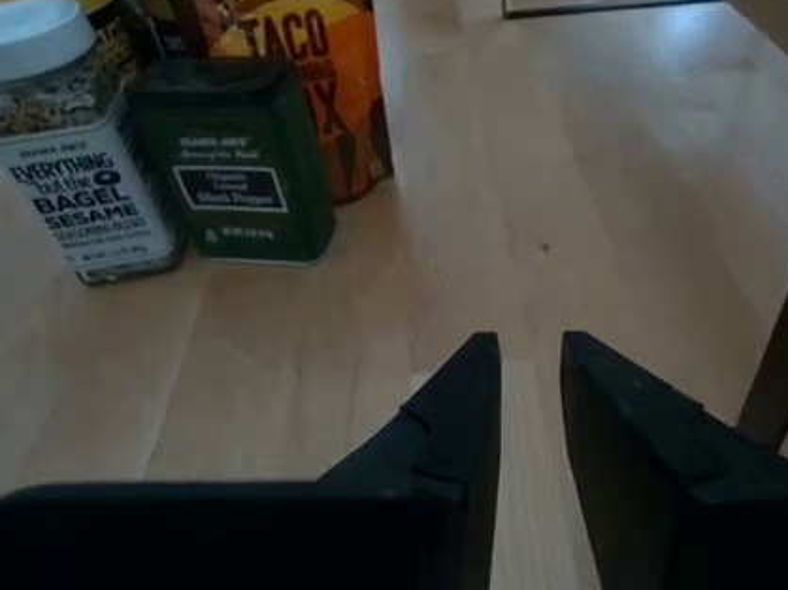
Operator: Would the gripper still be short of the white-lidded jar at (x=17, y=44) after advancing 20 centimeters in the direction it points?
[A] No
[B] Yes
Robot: [A] No
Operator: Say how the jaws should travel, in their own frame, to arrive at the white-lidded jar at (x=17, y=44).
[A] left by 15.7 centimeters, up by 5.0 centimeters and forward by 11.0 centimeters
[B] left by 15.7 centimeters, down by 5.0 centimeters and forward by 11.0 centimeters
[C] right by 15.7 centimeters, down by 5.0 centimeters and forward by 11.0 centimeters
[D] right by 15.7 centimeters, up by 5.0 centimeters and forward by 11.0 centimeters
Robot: [A] left by 15.7 centimeters, up by 5.0 centimeters and forward by 11.0 centimeters
